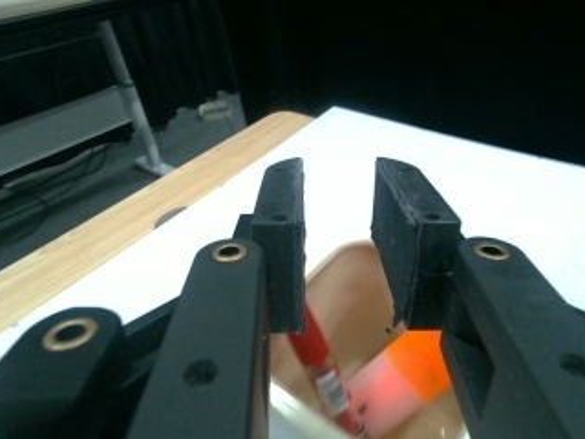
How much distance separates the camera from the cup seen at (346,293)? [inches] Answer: 7.0 inches
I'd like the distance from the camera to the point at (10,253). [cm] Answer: 144.5 centimeters
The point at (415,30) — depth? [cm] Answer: 88.2 centimeters
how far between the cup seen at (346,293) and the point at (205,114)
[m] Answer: 2.136 meters
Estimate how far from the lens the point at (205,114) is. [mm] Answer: 2169 millimeters
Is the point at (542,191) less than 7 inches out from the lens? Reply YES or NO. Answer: NO
